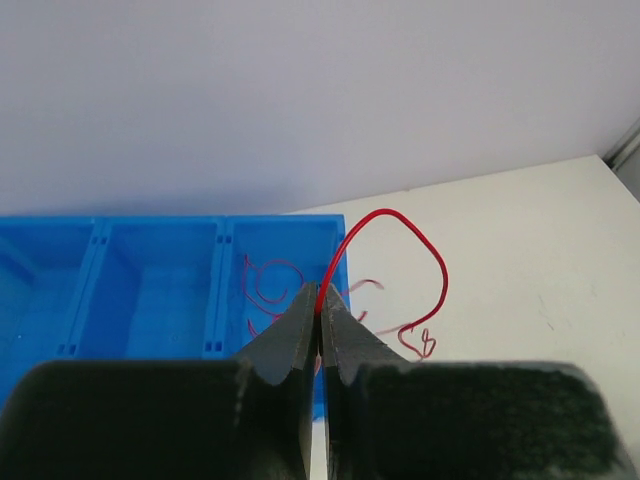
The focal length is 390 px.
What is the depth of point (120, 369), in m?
0.034
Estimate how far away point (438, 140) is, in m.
0.597
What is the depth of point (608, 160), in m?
0.766
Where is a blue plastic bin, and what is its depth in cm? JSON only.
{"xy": [147, 307], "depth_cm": 54.8}
